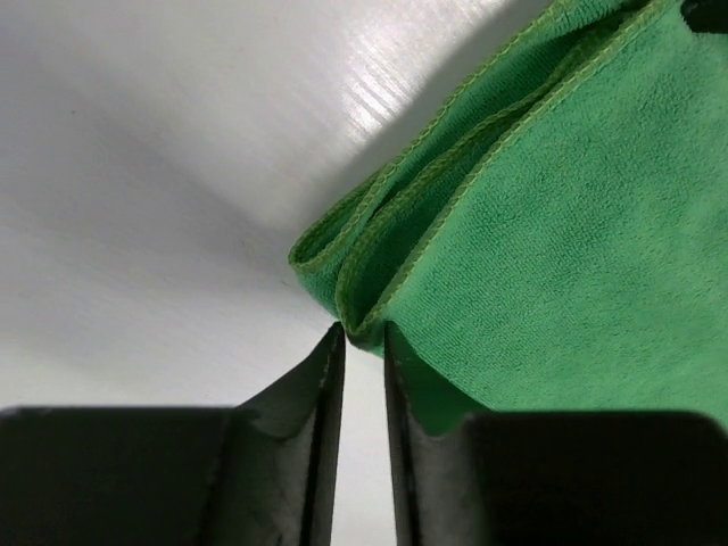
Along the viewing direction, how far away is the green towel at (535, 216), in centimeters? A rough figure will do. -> 15 cm.
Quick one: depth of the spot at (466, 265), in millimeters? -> 156 mm.
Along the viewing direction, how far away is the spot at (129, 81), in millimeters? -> 119 mm.
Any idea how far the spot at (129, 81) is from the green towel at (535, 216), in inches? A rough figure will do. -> 5 in.
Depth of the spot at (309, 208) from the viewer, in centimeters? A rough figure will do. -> 15 cm.
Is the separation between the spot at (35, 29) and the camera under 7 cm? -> No.
